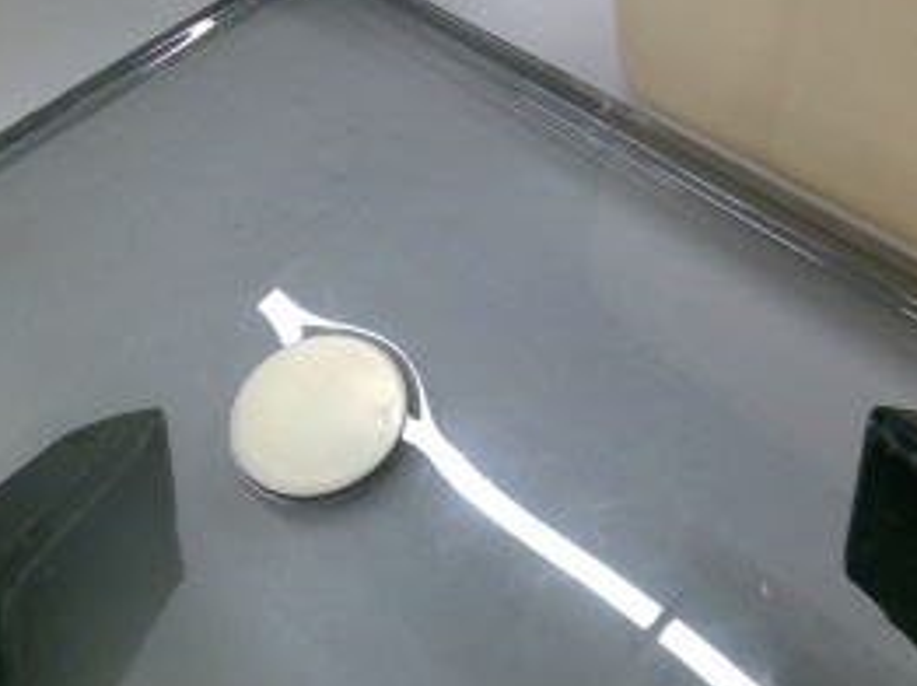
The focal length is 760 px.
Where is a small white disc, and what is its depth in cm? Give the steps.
Pixel: (323, 397)
Opposite edges: (232, 416), (404, 416)
Size in pixels = 404 − 232 = 172 px
Real size ≈ 3.5 cm
Distance = focal length × real size ÷ size in pixels = 760 × 3.5 ÷ 172 = 15.5 cm
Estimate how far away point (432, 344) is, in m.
0.159
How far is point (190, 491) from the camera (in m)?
0.150
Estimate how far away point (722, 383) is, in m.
0.142
